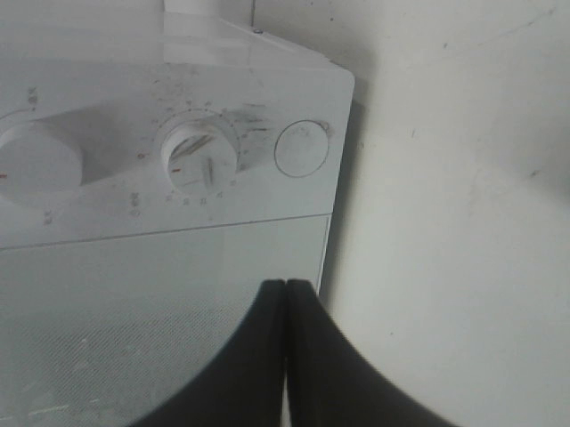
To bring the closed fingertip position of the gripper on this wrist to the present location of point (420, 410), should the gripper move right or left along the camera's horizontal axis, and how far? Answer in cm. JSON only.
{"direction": "right", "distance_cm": 1.9}

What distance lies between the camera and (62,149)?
7.92 inches

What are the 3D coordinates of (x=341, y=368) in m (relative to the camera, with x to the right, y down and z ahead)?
(0.010, 0.029, 0.075)

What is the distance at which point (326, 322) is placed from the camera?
9.3cm

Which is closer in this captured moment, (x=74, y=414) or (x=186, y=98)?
(x=186, y=98)

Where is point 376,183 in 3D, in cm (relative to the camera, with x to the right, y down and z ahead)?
(5.7, -0.8, 27.8)

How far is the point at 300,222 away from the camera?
29.1 centimetres

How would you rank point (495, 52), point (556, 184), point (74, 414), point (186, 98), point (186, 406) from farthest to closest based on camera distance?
point (74, 414) → point (186, 98) → point (495, 52) → point (556, 184) → point (186, 406)

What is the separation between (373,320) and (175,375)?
0.456 ft

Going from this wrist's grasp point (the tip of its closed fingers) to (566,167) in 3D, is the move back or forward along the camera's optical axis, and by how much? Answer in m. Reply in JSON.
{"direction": "forward", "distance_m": 0.045}

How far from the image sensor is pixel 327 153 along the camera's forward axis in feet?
0.90

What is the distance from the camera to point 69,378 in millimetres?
272

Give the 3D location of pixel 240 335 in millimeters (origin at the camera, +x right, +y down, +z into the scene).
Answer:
(-9, 27, 87)

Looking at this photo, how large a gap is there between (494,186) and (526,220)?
0.02 metres

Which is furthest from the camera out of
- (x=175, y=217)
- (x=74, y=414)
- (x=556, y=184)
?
(x=74, y=414)

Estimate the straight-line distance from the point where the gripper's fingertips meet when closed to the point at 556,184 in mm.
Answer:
118

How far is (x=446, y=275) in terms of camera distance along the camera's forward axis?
0.23 meters

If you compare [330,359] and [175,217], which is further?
[175,217]

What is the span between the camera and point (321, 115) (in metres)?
0.26

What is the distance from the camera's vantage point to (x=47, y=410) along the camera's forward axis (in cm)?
27.4

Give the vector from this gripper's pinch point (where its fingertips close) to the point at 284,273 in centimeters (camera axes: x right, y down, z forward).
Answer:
(0.0, 2.1, 18.5)

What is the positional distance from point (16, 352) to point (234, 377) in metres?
0.24

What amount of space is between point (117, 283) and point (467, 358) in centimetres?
19.2

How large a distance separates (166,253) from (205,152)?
7.4 cm

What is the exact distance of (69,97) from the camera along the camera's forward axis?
0.684 feet

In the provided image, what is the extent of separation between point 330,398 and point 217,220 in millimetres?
206

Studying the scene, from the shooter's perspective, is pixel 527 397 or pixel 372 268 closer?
pixel 527 397
